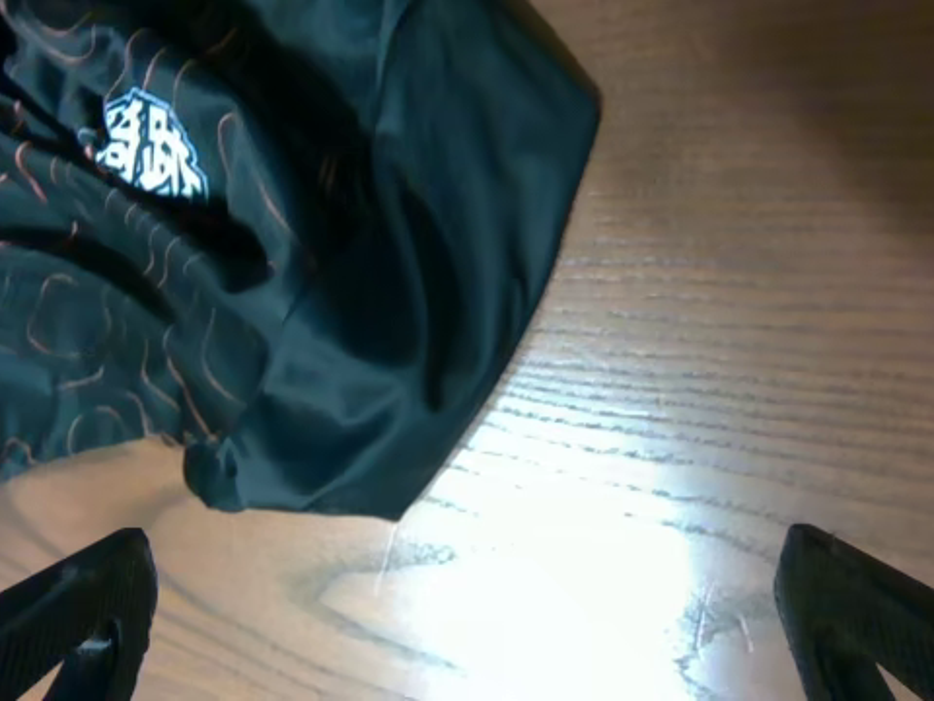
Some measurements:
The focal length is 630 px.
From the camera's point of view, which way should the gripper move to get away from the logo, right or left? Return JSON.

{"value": "right"}

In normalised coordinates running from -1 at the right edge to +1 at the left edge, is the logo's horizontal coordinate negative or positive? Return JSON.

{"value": "positive"}

